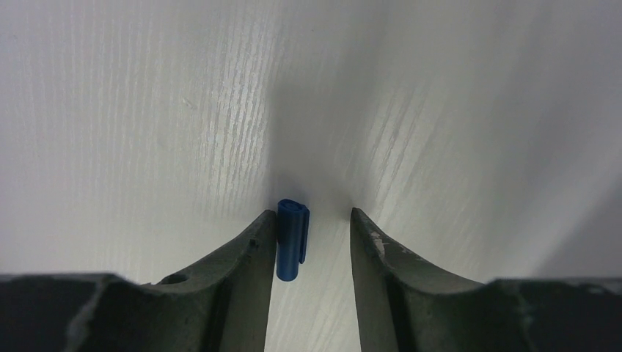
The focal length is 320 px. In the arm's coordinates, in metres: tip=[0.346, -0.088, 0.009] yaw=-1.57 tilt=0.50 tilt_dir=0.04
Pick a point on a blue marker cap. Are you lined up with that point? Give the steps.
Blue marker cap: pixel (292, 215)
Going straight down, the gripper lands at: (311, 216)
Offset right in the image ≈ -0.008 m
Offset up in the image ≈ 0.005 m
Image right, in the arm's axes = (cos(yaw), sin(yaw)) = (cos(-1.57), sin(-1.57)) = (0.001, -1.000)
Image up, in the arm's axes = (-sin(yaw), cos(yaw)) = (1.000, 0.001)
Move = offset right × image right + offset up × image up = -0.008 × (0.001, -1.000) + 0.005 × (1.000, 0.001) = (0.005, 0.008) m
Goal = tip + move = (0.346, -0.088) + (0.005, 0.008) = (0.351, -0.080) m
Length of the move = √(0.005² + 0.008²) = 0.009 m
Lined up (within 0.02 m)? 0.009 < 0.02, so yes
